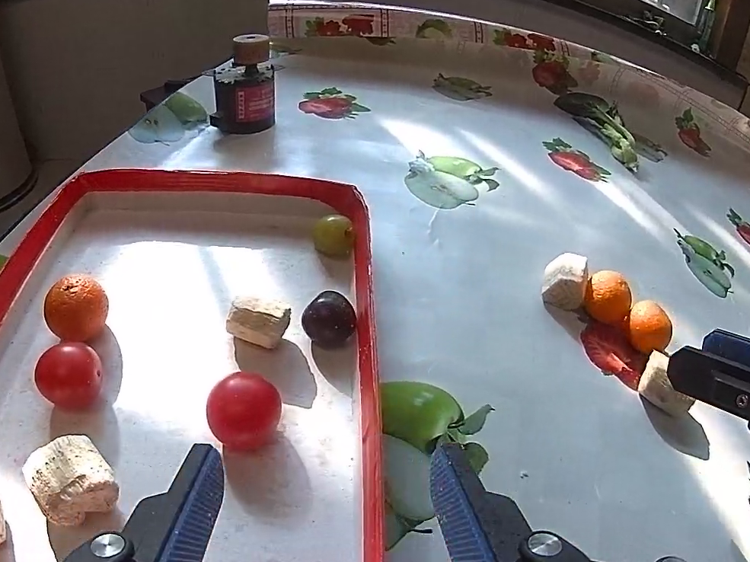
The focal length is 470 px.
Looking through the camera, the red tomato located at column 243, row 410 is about 0.185 m away.
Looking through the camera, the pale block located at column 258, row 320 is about 0.223 m away.
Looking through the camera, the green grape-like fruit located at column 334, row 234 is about 0.279 m away.
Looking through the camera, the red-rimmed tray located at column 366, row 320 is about 0.227 m away.
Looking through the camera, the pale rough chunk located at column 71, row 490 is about 0.146 m away.
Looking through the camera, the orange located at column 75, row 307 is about 0.211 m away.
